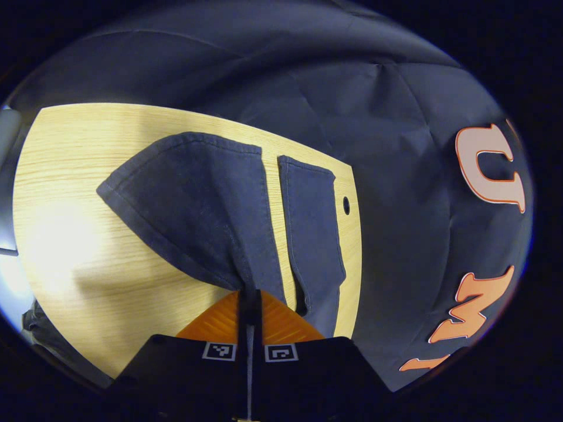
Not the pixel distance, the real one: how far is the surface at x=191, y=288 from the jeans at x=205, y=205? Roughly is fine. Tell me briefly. It comes to 10 cm.
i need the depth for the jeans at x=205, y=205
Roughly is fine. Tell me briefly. Somewhere near 18 cm.
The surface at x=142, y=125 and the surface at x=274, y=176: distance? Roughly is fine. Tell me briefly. Just about 22 cm.
